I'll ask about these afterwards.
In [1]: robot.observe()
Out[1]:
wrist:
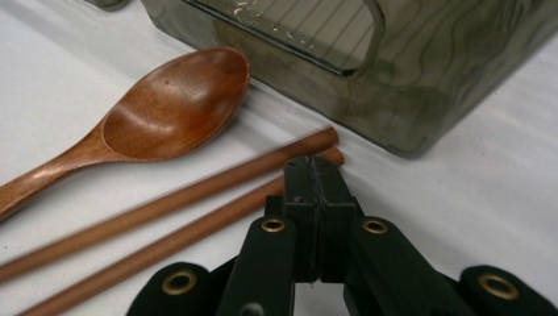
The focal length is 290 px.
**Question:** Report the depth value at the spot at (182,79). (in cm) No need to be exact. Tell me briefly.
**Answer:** 12 centimetres, roughly.

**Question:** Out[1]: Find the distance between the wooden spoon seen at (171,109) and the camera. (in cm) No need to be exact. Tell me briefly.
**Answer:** Depth: 12 centimetres.

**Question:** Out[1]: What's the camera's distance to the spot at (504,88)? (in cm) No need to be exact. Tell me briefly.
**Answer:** Its depth is about 13 centimetres.

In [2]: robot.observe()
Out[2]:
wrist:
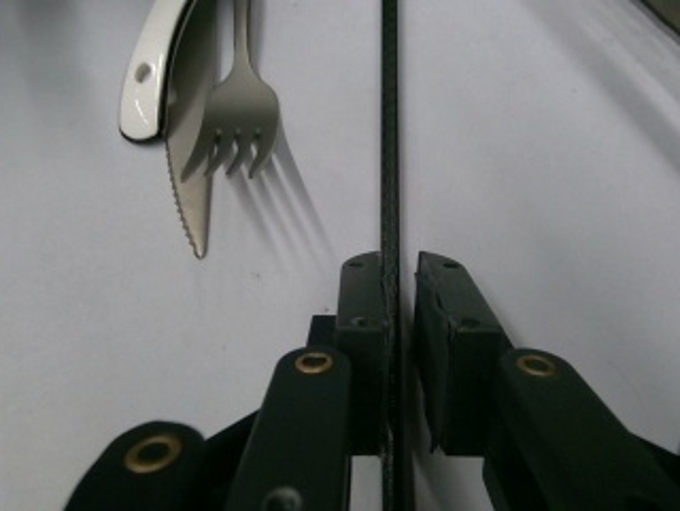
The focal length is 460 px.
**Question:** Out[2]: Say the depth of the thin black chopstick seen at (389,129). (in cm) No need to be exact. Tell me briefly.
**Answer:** Estimated at 14 centimetres.

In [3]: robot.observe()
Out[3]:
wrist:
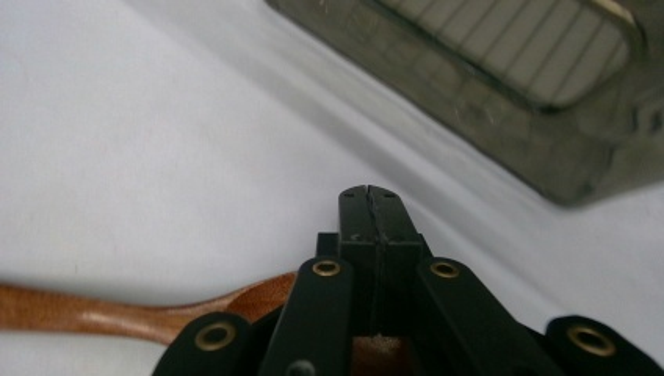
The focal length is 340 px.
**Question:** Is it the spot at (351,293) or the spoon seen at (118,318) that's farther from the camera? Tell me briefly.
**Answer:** Probably the spoon seen at (118,318).

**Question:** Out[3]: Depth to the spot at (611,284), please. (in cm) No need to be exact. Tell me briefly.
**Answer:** The camera is 11 centimetres from the spot at (611,284).

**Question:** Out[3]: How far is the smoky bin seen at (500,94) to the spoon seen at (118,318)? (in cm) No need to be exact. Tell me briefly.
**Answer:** About 12 centimetres, straight-line.

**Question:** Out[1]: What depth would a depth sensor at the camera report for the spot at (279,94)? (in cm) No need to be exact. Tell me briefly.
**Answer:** Somewhere near 13 centimetres.

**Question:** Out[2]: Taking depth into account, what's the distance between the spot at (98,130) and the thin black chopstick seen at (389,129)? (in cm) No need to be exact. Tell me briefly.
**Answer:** Roughly 10 centimetres.

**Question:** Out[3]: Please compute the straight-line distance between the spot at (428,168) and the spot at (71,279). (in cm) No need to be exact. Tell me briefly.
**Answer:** Estimated: 12 centimetres.

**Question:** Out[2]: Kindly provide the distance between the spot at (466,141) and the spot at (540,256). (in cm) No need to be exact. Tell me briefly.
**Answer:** Close to 4 centimetres.

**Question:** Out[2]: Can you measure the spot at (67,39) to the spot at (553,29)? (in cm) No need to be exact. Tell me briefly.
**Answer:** Roughly 18 centimetres in a straight line.

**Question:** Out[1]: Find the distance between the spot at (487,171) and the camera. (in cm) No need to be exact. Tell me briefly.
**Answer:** Depth: 12 centimetres.

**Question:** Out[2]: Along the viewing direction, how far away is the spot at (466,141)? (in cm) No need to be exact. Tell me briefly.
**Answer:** The depth is 13 centimetres.

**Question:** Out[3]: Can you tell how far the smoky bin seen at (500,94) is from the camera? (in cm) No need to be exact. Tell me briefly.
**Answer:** 10 centimetres.

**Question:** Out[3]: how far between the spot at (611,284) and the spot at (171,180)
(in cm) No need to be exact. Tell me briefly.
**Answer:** That's roughly 15 centimetres.

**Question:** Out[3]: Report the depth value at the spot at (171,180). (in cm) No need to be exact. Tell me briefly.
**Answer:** About 11 centimetres.

